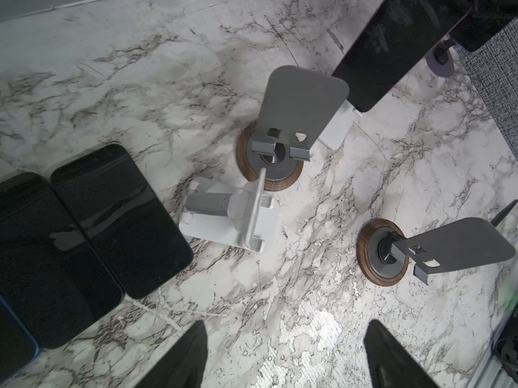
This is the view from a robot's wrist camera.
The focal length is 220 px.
Give me the fingertip distance to the flat phones @ 117,218. Give it in inches. Format: JSON Answer: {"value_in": 8.8}
